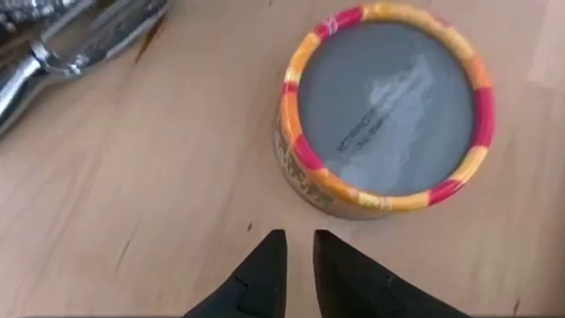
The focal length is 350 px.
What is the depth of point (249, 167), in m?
0.128
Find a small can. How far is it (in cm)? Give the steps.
Position in the image: (384, 133)
Edges: (279, 111), (493, 111)
Size in the image = 493 - 279 = 214 px
True size ~ 6.3 cm
Distance = focal length * true size / size in the image = 350 * 6.3 / 214 = 10.3 cm
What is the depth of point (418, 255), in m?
0.127
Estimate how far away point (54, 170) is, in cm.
12.5
